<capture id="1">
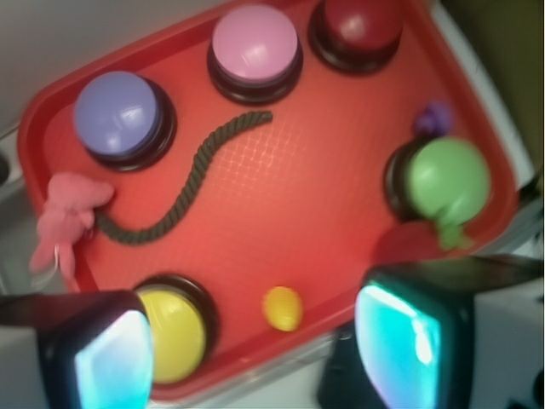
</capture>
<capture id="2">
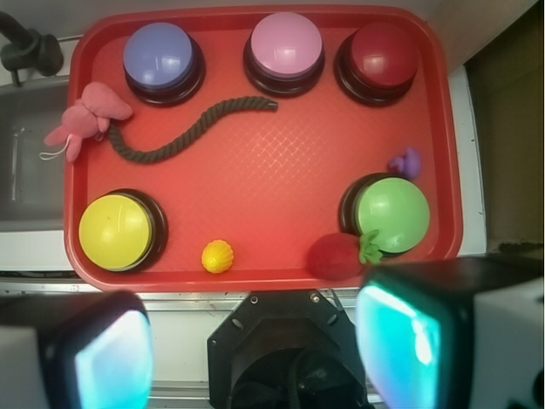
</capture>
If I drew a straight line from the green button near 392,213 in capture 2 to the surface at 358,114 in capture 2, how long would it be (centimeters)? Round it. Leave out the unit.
12
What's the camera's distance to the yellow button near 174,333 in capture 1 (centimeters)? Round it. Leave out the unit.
22
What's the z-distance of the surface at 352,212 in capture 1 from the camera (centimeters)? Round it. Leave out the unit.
26
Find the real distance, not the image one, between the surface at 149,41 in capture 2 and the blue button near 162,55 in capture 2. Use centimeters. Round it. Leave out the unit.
2
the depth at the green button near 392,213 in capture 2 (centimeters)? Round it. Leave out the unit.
26
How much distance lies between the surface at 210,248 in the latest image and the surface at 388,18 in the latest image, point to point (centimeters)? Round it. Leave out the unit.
32
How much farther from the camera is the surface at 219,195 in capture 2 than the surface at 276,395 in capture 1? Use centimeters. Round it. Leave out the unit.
5
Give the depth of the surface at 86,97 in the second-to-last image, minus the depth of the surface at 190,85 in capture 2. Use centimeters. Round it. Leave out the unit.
-7
